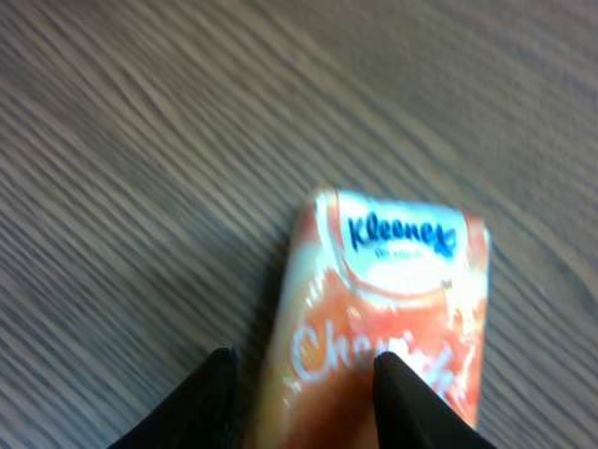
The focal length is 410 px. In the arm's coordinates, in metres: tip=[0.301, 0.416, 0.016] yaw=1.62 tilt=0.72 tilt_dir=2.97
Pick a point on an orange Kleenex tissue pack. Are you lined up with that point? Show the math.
Orange Kleenex tissue pack: at (394, 293)
Spot straight below the gripper: (308, 371)
Gap right in the image ≈ 0.019 m
Gap up in the image ≈ 0.018 m
Image right, in the arm's axes = (cos(yaw), sin(yaw)) = (cos(1.62), sin(1.62)) = (-0.049, 0.999)
Image up, in the arm's axes = (-sin(yaw), cos(yaw)) = (-0.999, -0.049)
Move = gap right × image right + gap up × image up = 0.019 × (-0.049, 0.999) + 0.018 × (-0.999, -0.049) = (-0.019, 0.018) m
New position = tip + move = (0.301, 0.416) + (-0.019, 0.018) = (0.282, 0.434) m
Length of the move = √((-0.019)² + 0.018²) = 0.026 m
Lined up (within 0.02 m)? 0.026 ≥ 0.02, so no
